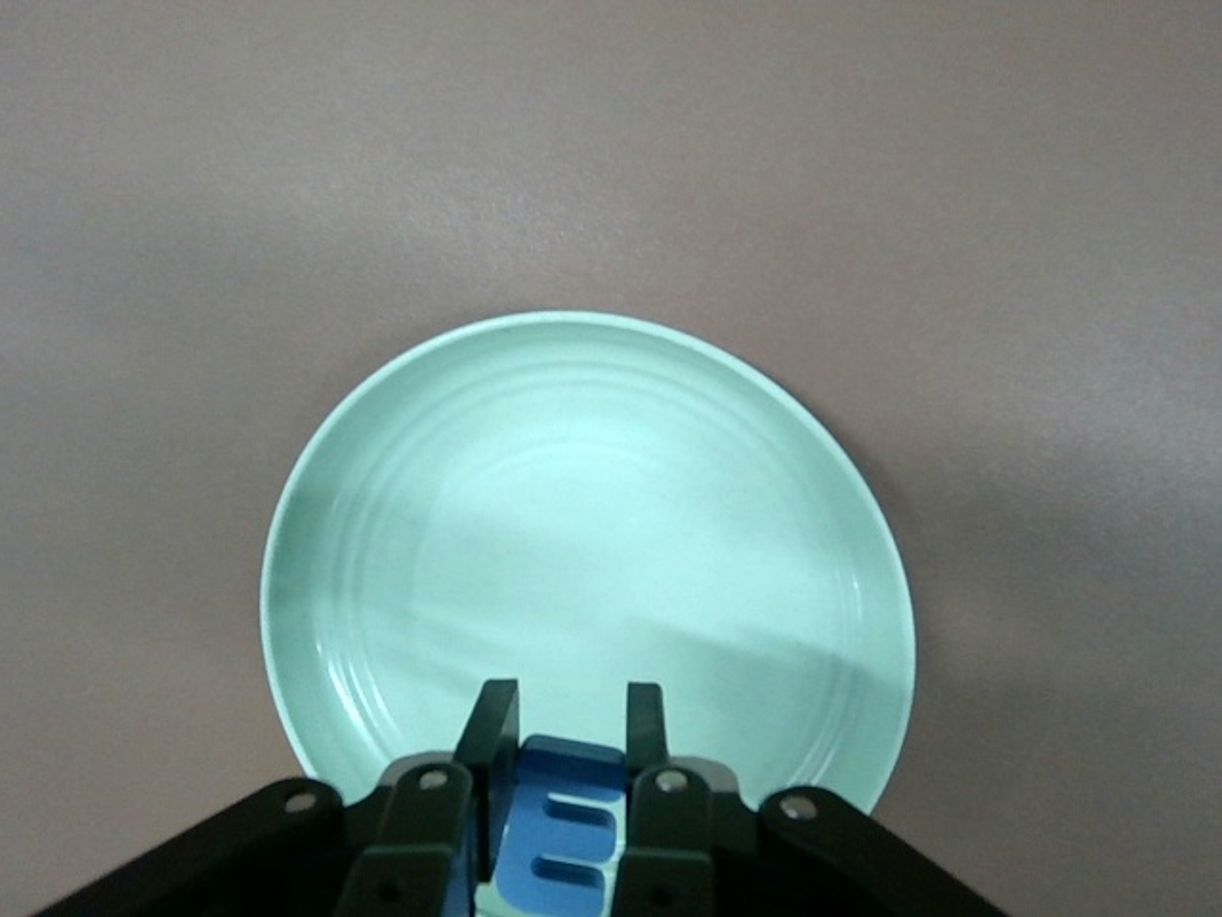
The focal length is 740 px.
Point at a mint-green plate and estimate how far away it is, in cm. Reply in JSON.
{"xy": [575, 505], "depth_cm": 23.7}
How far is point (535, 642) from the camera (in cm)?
24.6
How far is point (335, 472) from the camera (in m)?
0.235
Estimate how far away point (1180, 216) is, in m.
0.202
